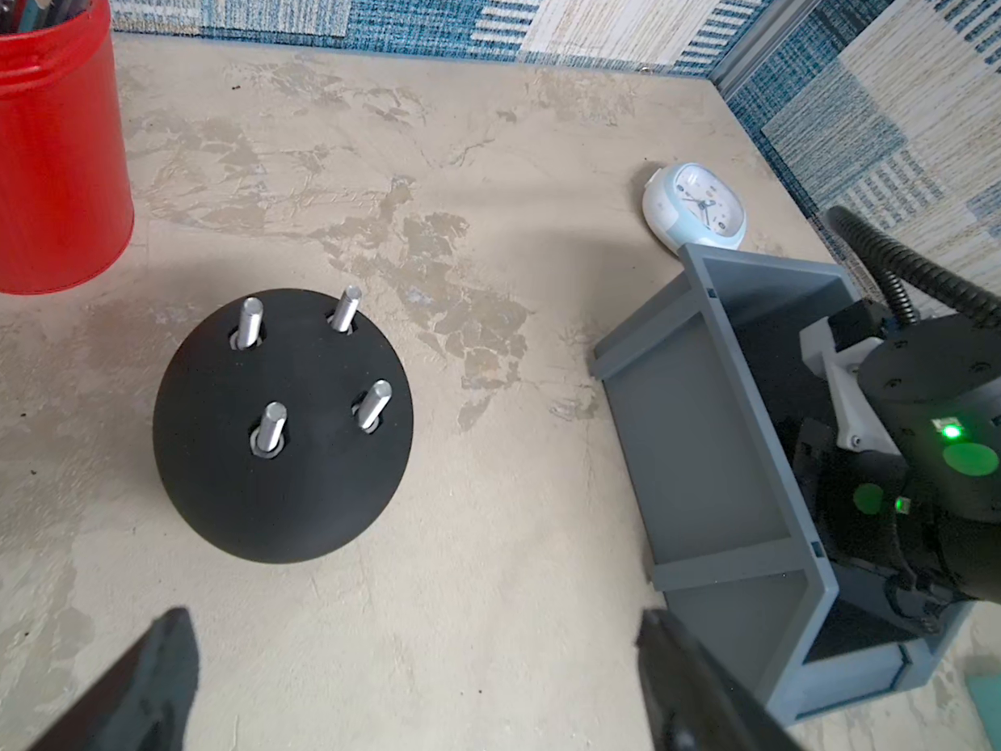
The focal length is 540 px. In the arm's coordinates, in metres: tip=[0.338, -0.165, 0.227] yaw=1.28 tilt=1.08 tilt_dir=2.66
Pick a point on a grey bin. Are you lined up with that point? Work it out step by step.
Grey bin: pixel (699, 367)
Where the gripper would land if lowered straight down: (280, 682)
Gap right in the picture: about 0.222 m
Gap up in the picture: about 0.154 m
Picture right, in the arm's axes = (cos(yaw), sin(yaw)) = (cos(1.28), sin(1.28)) = (0.287, 0.958)
Picture up, in the arm's axes = (-sin(yaw), cos(yaw)) = (-0.958, 0.287)
Move = gap right * picture right + gap up * picture up = 0.222 * (0.287, 0.958) + 0.154 * (-0.958, 0.287) = (-0.084, 0.257) m
Target = tip + move = (0.338, -0.165) + (-0.084, 0.257) = (0.254, 0.092) m
Length of the move = sqrt((-0.084)^2 + 0.257^2) = 0.270 m
Lined up (within 0.02 m)? 0.270 >= 0.02, so no
